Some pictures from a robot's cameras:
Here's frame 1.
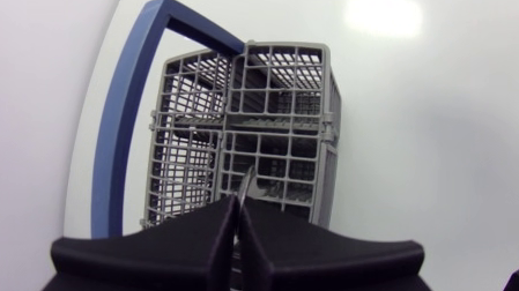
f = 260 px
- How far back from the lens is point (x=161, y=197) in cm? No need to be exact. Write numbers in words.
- Twenty-one centimetres.
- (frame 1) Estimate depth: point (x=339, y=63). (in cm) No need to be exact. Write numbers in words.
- Twenty-eight centimetres.
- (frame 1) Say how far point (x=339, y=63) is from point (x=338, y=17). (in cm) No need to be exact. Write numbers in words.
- Six centimetres.
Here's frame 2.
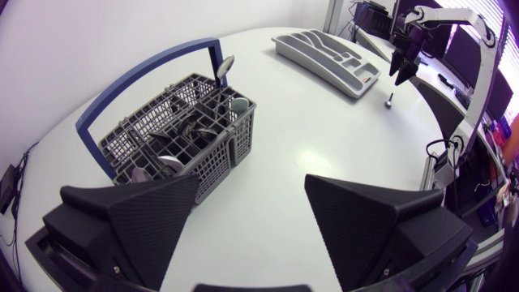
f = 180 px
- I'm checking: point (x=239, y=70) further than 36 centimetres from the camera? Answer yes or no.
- Yes.
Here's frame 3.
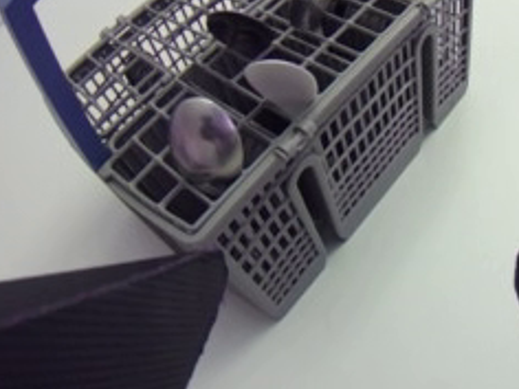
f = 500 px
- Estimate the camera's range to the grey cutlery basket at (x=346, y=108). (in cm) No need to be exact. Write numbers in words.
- Twenty-two centimetres.
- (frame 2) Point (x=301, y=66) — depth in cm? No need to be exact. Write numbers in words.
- Fifty-five centimetres.
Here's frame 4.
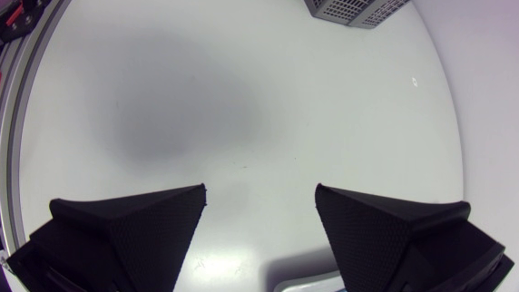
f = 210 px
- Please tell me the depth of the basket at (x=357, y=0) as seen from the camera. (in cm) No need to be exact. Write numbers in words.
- Twenty-one centimetres.
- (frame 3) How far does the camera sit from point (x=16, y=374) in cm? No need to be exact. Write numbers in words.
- Five centimetres.
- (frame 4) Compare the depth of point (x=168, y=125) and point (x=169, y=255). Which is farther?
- Point (x=168, y=125).
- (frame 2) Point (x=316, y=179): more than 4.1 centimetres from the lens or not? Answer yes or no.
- Yes.
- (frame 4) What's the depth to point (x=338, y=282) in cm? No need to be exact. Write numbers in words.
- Twenty centimetres.
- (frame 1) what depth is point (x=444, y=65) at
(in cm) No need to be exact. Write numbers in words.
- Twenty-three centimetres.
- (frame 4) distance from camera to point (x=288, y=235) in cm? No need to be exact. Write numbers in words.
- Nineteen centimetres.
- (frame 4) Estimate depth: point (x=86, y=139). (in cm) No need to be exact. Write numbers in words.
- Fourteen centimetres.
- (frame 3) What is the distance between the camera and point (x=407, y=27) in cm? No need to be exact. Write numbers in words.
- Twenty-one centimetres.
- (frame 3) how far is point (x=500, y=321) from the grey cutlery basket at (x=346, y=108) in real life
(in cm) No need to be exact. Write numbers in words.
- Fourteen centimetres.
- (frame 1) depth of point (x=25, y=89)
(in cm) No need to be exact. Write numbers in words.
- Thirty-five centimetres.
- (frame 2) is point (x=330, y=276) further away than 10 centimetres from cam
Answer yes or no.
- Yes.
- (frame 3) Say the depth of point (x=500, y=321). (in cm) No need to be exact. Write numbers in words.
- Twenty-four centimetres.
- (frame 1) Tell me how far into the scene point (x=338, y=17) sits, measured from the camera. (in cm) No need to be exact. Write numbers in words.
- Twenty-eight centimetres.
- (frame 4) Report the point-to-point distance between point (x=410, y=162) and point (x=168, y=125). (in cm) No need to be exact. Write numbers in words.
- Thirty-four centimetres.
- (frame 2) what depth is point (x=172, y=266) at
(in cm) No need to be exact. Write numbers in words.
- Twenty-one centimetres.
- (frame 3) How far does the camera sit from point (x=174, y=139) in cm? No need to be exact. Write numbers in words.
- Nineteen centimetres.
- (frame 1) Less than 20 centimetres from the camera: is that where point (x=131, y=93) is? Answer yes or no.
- Yes.
